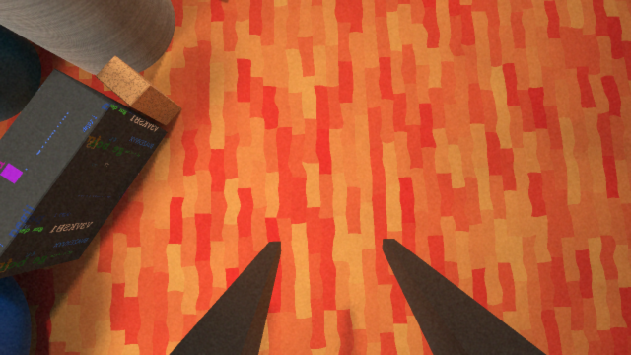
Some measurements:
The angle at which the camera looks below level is 84°.
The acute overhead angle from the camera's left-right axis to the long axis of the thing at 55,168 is 58°.
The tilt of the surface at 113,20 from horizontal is 89°.
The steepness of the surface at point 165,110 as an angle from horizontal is 90°.
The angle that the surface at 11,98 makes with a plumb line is 12°.
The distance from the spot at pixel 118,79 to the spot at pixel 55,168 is 0.09 meters.
